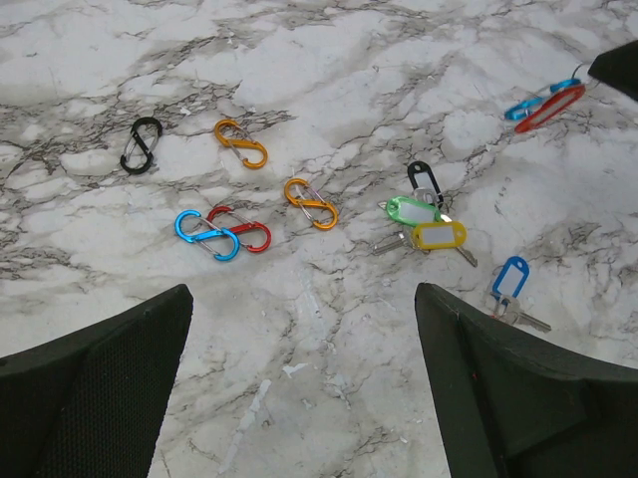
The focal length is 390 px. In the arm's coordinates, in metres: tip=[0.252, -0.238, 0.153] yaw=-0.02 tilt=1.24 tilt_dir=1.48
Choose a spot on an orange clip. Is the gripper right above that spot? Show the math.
Orange clip: pixel (249, 143)
Going straight down, the gripper lands at: (272, 339)
Offset right in the image: about -0.025 m
Offset up in the image: about 0.155 m
Image right, in the arm's axes = (cos(yaw), sin(yaw)) = (cos(-0.02), sin(-0.02)) = (1.000, -0.020)
Image up, in the arm's axes = (-sin(yaw), cos(yaw)) = (0.020, 1.000)
Move = offset right * image right + offset up * image up = -0.025 * (1.000, -0.020) + 0.155 * (0.020, 1.000) = (-0.022, 0.155) m
Target = tip + move = (0.252, -0.238) + (-0.022, 0.155) = (0.230, -0.083) m
Length of the move = sqrt((-0.022)^2 + 0.155^2) = 0.157 m
Lined up (within 0.02 m)? 0.157 >= 0.02, so no
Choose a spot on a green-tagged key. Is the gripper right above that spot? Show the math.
Green-tagged key: pixel (409, 211)
Going straight down, the gripper lands at: (272, 339)
Offset right in the image: about 0.110 m
Offset up in the image: about 0.106 m
Image right, in the arm's axes = (cos(yaw), sin(yaw)) = (cos(-0.02), sin(-0.02)) = (1.000, -0.020)
Image up, in the arm's axes = (-sin(yaw), cos(yaw)) = (0.020, 1.000)
Move = offset right * image right + offset up * image up = 0.110 * (1.000, -0.020) + 0.106 * (0.020, 1.000) = (0.112, 0.104) m
Target = tip + move = (0.252, -0.238) + (0.112, 0.104) = (0.364, -0.134) m
Length of the move = sqrt(0.112^2 + 0.104^2) = 0.153 m
Lined up (within 0.02 m)? 0.153 >= 0.02, so no
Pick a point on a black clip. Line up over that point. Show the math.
Black clip: pixel (147, 119)
Going straight down, the gripper lands at: (272, 339)
Offset right in the image: about -0.105 m
Offset up in the image: about 0.166 m
Image right, in the arm's axes = (cos(yaw), sin(yaw)) = (cos(-0.02), sin(-0.02)) = (1.000, -0.020)
Image up, in the arm's axes = (-sin(yaw), cos(yaw)) = (0.020, 1.000)
Move = offset right * image right + offset up * image up = -0.105 * (1.000, -0.020) + 0.166 * (0.020, 1.000) = (-0.102, 0.168) m
Target = tip + move = (0.252, -0.238) + (-0.102, 0.168) = (0.150, -0.070) m
Length of the move = sqrt((-0.102)^2 + 0.168^2) = 0.197 m
Already lined up (within 0.02 m)? 0.197 >= 0.02, so no
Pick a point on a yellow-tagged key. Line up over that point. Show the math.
Yellow-tagged key: pixel (431, 234)
Going straight down, the gripper lands at: (272, 339)
Offset right in the image: about 0.127 m
Offset up in the image: about 0.087 m
Image right, in the arm's axes = (cos(yaw), sin(yaw)) = (cos(-0.02), sin(-0.02)) = (1.000, -0.020)
Image up, in the arm's axes = (-sin(yaw), cos(yaw)) = (0.020, 1.000)
Move = offset right * image right + offset up * image up = 0.127 * (1.000, -0.020) + 0.087 * (0.020, 1.000) = (0.129, 0.084) m
Target = tip + move = (0.252, -0.238) + (0.129, 0.084) = (0.381, -0.154) m
Length of the move = sqrt(0.129^2 + 0.084^2) = 0.154 m
Already lined up (within 0.02 m)? 0.154 >= 0.02, so no
